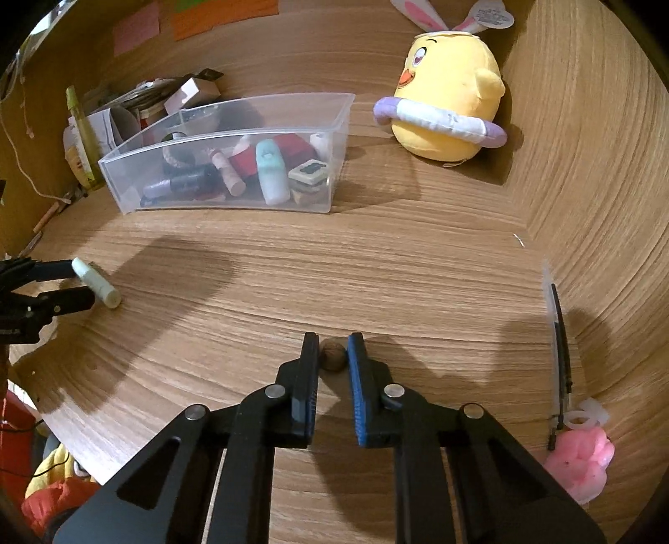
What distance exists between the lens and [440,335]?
0.437 feet

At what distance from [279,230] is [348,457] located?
160 millimetres

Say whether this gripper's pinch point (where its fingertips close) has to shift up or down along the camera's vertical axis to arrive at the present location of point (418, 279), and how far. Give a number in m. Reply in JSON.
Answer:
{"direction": "up", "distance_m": 0.036}

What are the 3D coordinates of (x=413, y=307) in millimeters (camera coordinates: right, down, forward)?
(49, 17, 146)

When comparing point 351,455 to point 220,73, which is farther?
point 220,73

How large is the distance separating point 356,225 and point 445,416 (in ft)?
0.508

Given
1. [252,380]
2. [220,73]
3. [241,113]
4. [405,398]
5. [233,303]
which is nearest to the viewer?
[405,398]

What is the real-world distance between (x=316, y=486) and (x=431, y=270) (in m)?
0.145

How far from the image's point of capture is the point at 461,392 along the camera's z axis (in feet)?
0.362

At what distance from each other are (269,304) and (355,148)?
0.811 feet

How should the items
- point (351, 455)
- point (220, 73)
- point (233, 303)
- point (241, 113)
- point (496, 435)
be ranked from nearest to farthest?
point (496, 435)
point (351, 455)
point (233, 303)
point (241, 113)
point (220, 73)

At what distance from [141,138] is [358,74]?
0.318 metres

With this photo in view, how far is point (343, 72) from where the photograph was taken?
0.303 metres

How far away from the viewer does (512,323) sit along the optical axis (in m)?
0.134

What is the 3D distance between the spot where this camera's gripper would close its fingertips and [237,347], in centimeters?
5.1

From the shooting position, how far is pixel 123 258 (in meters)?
0.182

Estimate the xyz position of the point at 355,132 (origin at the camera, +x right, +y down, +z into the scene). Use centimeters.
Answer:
(3.9, -22.2, 34.9)

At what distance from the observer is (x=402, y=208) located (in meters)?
0.211

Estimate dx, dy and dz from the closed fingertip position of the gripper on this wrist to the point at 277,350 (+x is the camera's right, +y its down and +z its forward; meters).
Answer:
(-0.029, 0.001, 0.001)

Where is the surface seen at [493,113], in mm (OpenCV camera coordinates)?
(175, -176, 193)

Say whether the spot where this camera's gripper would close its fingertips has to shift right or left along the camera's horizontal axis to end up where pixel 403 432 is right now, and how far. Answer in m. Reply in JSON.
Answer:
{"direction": "right", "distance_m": 0.019}

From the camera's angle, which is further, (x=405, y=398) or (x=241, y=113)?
(x=241, y=113)

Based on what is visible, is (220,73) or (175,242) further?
(220,73)

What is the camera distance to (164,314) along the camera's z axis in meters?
0.144

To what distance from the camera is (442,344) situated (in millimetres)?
129

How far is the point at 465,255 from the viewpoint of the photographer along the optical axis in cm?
17.4

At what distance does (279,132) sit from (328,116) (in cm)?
15.9
